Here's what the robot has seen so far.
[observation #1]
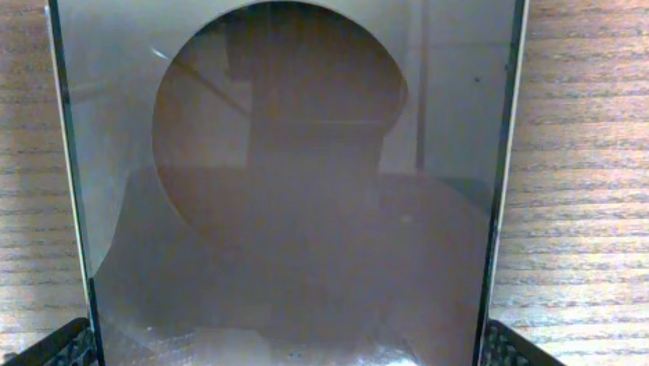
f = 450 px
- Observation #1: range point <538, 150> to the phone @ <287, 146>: 2 in.
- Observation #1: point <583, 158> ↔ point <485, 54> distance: 1 in.
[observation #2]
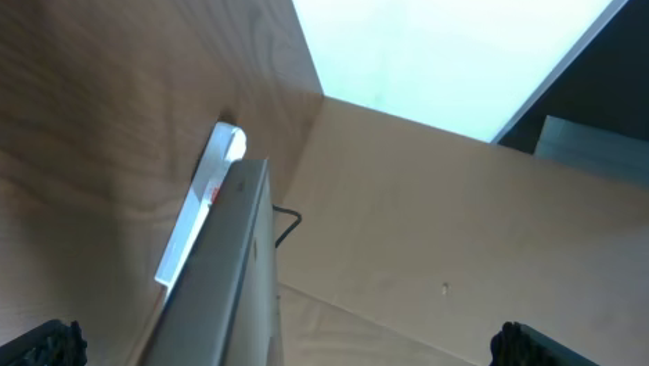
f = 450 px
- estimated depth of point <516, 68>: 24 in.
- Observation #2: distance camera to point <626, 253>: 33 in.
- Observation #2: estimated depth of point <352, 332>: 35 in.
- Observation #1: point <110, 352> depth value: 4 in.
